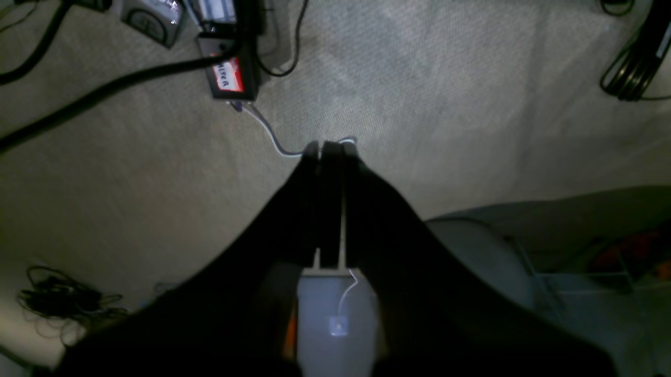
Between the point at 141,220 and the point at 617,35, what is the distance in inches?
42.06

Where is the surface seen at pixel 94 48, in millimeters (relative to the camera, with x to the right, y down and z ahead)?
(-378, -220, 443)

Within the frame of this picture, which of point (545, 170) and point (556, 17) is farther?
point (545, 170)

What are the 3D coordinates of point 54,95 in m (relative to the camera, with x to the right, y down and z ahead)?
(-0.492, -0.163, 0.495)

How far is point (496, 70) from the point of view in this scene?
492 millimetres

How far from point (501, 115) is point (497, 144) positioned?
75mm

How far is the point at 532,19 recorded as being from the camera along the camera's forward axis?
43.4 cm

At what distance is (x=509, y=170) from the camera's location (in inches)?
27.03

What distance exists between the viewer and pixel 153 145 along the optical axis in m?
0.59

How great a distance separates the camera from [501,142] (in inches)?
24.26

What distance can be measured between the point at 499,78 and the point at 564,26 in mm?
110

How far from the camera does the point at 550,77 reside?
1.675ft

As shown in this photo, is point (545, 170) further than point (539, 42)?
Yes

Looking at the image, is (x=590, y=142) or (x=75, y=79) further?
(x=590, y=142)

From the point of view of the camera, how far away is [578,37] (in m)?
0.46

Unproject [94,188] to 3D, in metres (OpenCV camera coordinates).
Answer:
(-0.560, 0.000, 0.661)

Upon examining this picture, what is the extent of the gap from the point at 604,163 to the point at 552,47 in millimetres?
401

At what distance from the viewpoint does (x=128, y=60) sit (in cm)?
46.1

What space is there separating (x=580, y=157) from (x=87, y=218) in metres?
1.22

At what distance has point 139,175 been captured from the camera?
25.27 inches

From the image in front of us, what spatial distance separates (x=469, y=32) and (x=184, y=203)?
70.4cm
